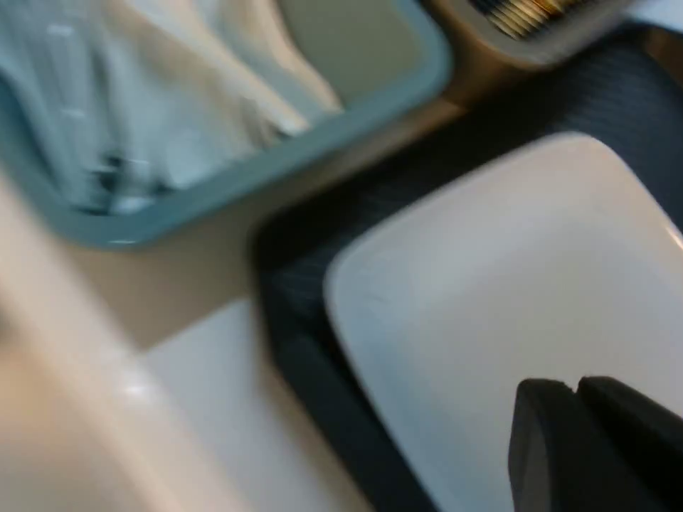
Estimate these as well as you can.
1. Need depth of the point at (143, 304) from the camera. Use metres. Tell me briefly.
Relative to the camera, the point at (143, 304) sits at a depth of 0.335 m.
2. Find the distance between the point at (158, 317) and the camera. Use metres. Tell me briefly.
The distance from the camera to the point at (158, 317) is 0.334 m.
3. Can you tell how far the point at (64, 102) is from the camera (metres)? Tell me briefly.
From the lens, the point at (64, 102) is about 0.358 m away.
